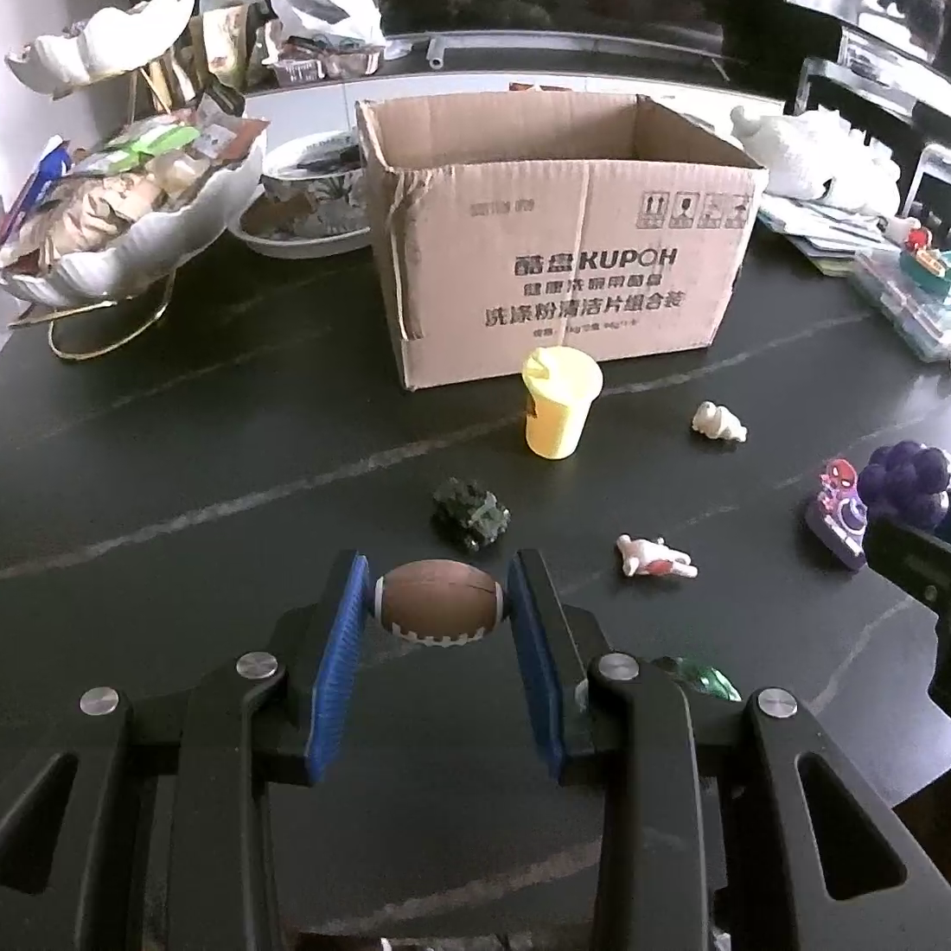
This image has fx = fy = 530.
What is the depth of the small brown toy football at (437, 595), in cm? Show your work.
True span ≈ 1.9 cm
Edge pixels: (437, 559), (437, 645)
Apparent span = 645 - 559 = 86 px
Depth = focal length · true span / apparent span = 530 · 1.9 / 86 = 11.7 cm
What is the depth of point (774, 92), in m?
1.190
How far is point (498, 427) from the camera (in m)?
0.322
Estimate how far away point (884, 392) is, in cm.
32.7
